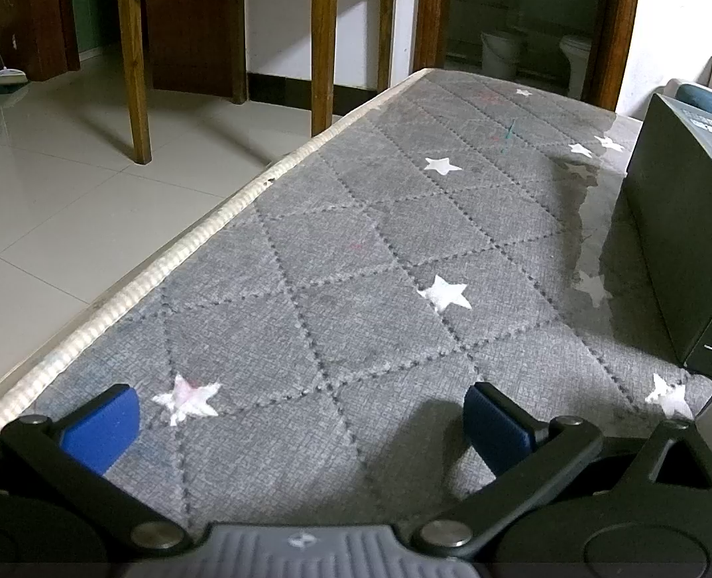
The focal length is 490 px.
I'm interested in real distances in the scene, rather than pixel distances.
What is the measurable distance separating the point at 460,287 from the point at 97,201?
1.574 metres

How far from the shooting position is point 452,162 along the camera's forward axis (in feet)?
1.025

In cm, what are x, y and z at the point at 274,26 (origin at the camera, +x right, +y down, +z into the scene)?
(-34.6, -119.6, 201.9)

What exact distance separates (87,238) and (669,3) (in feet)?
7.269

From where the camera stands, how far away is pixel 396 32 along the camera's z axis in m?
1.863

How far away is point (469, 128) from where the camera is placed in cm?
36.3

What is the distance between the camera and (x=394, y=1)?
177.4 centimetres

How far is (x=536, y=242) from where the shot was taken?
24.7 centimetres

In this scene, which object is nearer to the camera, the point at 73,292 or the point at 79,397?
the point at 79,397

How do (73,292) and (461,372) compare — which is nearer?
(461,372)

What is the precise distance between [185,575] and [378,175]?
0.263m

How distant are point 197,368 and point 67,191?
169.2cm

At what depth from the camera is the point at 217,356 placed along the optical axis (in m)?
0.174

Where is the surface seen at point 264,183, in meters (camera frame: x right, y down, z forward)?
(-0.050, -0.059, 0.270)

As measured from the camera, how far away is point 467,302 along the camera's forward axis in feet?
0.676

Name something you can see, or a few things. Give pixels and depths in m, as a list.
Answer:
- grey quilted star-patterned table cover (359, 282): 0.211 m

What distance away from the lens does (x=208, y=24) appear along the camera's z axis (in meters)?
2.092

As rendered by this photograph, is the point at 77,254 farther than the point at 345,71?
No
